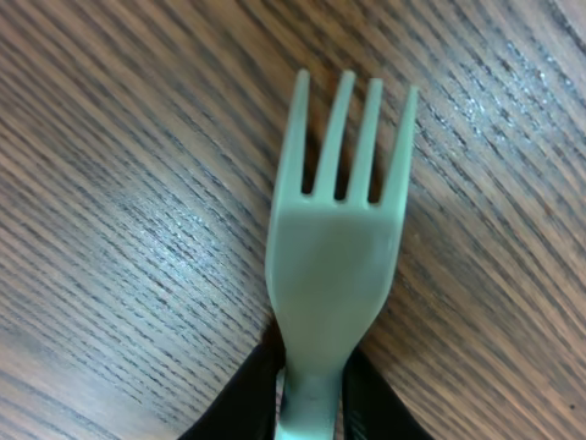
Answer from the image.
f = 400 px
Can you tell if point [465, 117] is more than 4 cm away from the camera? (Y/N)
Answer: Y.
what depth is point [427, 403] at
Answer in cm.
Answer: 9.7 cm.
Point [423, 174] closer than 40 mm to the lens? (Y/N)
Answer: N.
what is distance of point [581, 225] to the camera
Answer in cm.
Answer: 7.5 cm.
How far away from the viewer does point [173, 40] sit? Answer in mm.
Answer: 70 mm.
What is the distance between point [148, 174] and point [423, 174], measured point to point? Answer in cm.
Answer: 5.4 cm.
